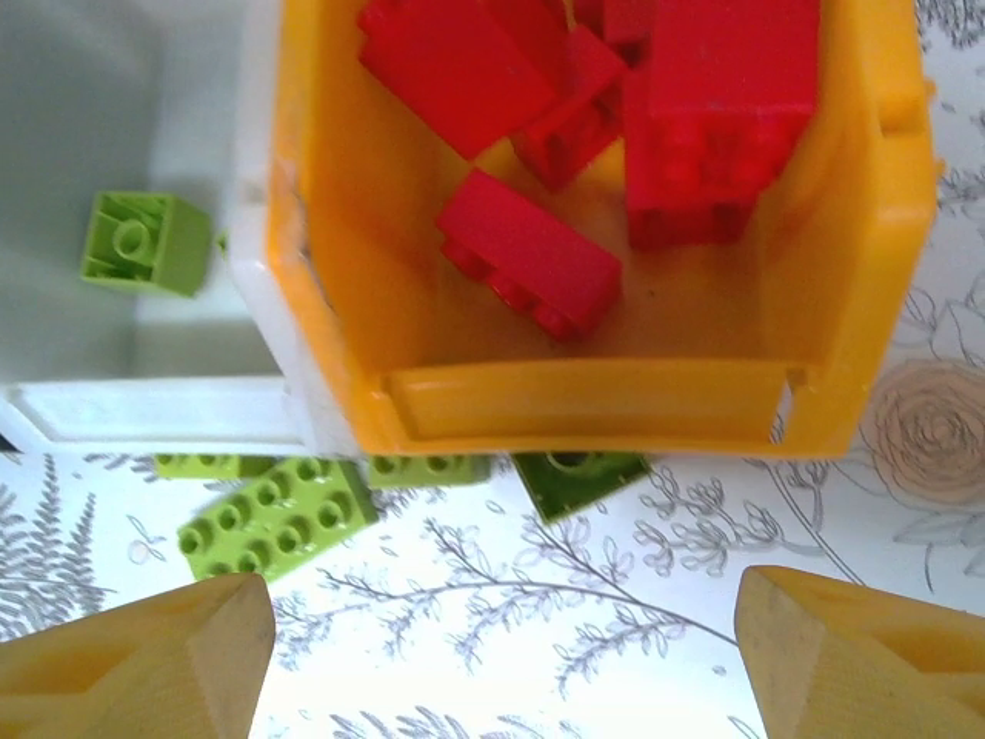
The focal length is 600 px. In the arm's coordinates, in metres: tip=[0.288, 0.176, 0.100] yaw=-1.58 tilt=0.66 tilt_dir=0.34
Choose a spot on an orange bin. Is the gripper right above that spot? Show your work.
Orange bin: pixel (585, 401)
Where the gripper would land: (580, 539)
Gap right in the image ≈ 0.009 m
Gap up in the image ≈ 0.036 m
Image right, in the arm's axes = (cos(yaw), sin(yaw)) = (cos(-1.58), sin(-1.58)) = (-0.009, -1.000)
Image up, in the arm's axes = (-sin(yaw), cos(yaw)) = (1.000, -0.009)
Move = gap right × image right + gap up × image up = 0.009 × (-0.009, -1.000) + 0.036 × (1.000, -0.009) = (0.036, -0.009) m
New position = tip + move = (0.288, 0.176) + (0.036, -0.009) = (0.324, 0.167) m
Length of the move = √(0.036² + (-0.009)²) = 0.037 m
Lined up (within 0.02 m)? 0.037 ≥ 0.02, so no
